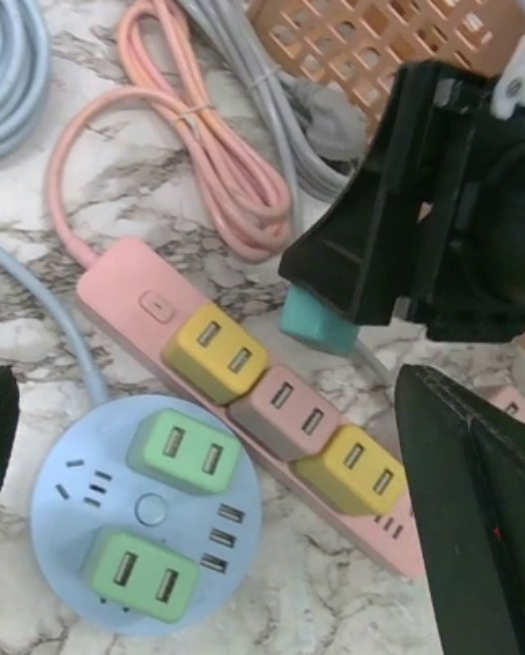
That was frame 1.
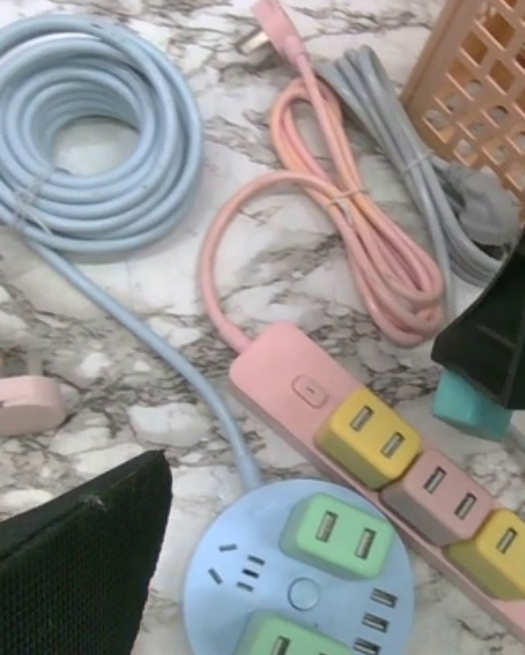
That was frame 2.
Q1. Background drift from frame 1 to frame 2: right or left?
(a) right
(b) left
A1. (a) right

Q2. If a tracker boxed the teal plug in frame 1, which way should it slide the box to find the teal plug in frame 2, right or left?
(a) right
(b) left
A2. (a) right

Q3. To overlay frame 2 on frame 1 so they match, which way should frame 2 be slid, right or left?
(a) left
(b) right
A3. (a) left

